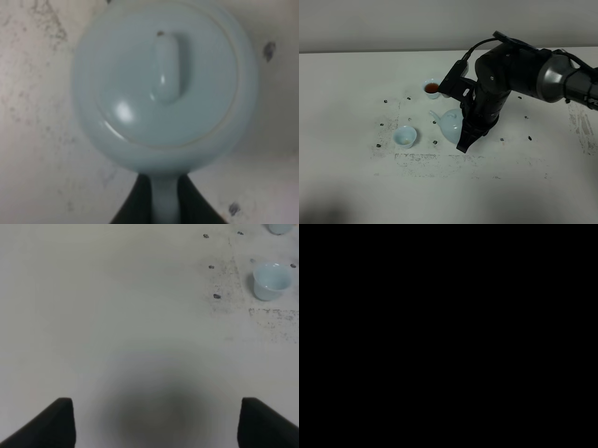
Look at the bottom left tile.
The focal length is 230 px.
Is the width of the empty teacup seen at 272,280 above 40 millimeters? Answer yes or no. yes
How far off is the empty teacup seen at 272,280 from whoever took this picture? ~410 millimeters
